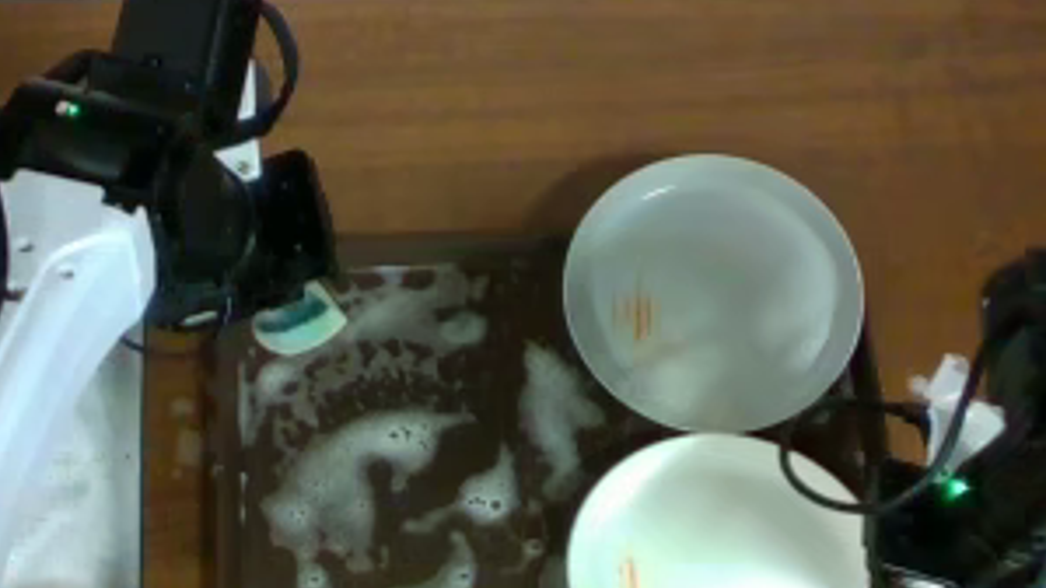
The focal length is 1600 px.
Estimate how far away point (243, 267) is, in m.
0.755
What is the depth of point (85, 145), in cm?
59.7
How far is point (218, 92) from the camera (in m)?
0.687
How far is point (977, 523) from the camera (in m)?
0.769
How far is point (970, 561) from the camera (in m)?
0.786
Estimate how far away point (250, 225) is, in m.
0.742
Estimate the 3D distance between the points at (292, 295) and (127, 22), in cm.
17.6
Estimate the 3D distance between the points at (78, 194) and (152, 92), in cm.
9.7
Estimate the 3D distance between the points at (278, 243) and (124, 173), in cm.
18.9
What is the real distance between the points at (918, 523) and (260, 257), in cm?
35.8
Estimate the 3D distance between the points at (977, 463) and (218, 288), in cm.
37.9
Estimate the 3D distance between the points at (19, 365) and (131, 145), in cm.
10.9
